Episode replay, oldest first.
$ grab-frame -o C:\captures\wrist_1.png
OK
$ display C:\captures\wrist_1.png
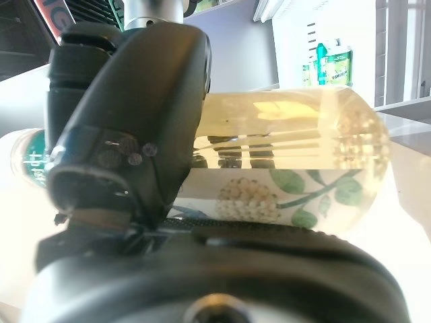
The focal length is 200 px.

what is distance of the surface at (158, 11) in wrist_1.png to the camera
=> 0.184 meters
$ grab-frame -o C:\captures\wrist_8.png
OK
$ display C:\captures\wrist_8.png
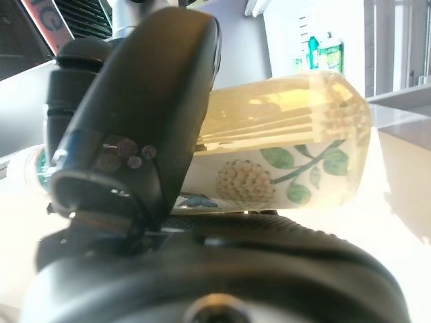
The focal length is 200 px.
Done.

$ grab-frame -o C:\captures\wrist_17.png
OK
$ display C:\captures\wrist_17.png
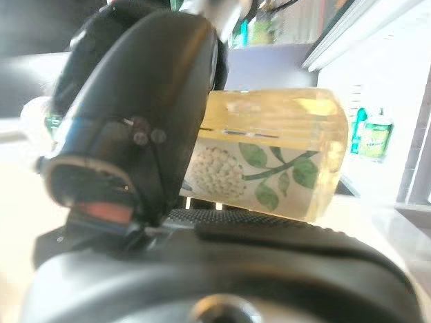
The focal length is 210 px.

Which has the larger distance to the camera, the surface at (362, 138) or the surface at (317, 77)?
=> the surface at (317, 77)
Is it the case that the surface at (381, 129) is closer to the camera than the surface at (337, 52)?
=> yes
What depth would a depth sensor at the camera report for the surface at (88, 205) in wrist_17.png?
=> 0.056 meters
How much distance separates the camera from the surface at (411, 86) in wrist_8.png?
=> 0.359 meters
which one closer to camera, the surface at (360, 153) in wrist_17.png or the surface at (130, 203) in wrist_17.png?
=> the surface at (130, 203) in wrist_17.png
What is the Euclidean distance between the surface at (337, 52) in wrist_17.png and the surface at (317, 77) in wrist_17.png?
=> 0.305 meters
